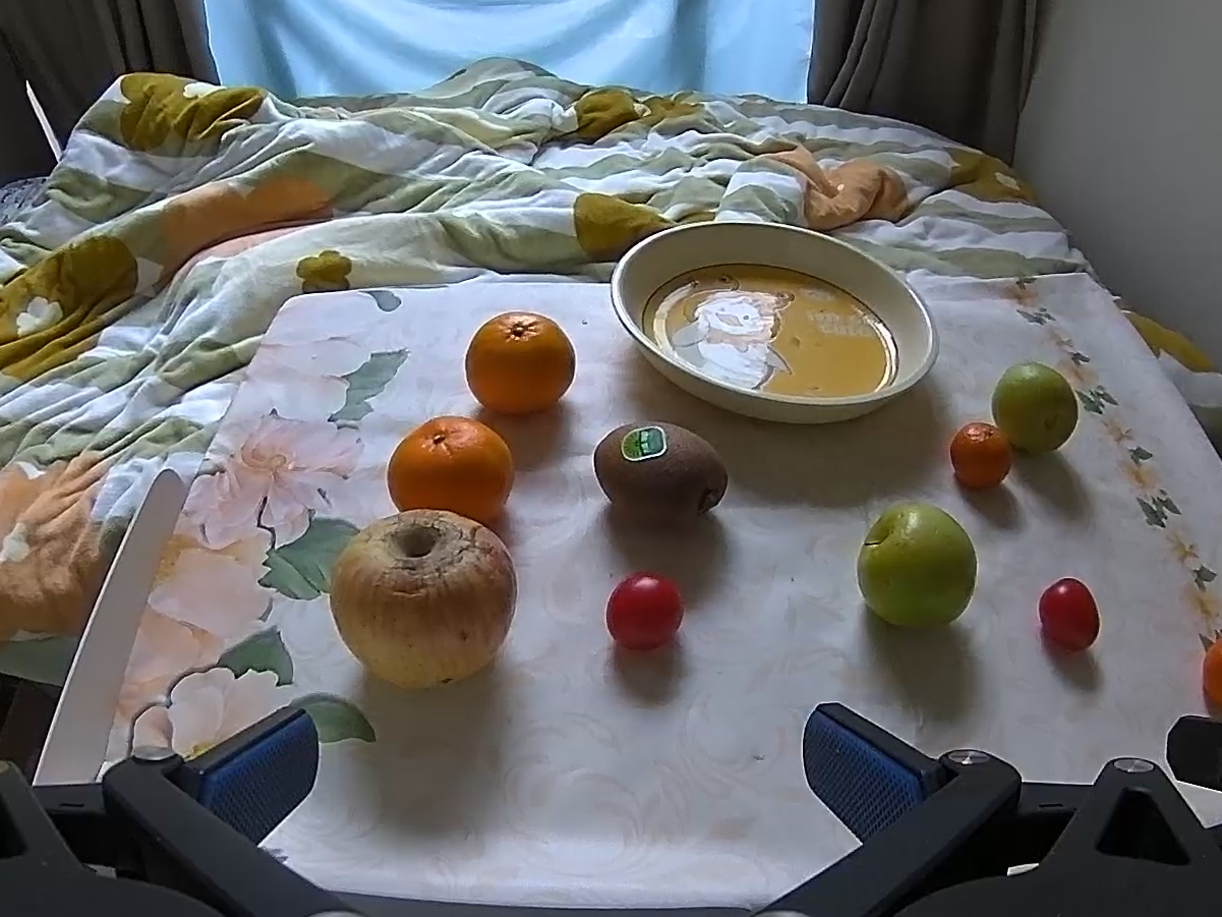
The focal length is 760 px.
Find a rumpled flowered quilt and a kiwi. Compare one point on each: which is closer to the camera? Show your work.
Rumpled flowered quilt: at (153, 238), depth ≈ 85.5 cm
Kiwi: at (658, 470), depth ≈ 33.0 cm
Compare the depths: 33.0 < 85.5
Closer: kiwi
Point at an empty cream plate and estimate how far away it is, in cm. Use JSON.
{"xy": [773, 318], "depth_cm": 45.7}
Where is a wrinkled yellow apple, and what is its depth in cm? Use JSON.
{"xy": [422, 597], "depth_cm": 26.3}
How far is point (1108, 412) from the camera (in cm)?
40.8
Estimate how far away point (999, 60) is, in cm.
109.7
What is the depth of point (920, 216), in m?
0.931
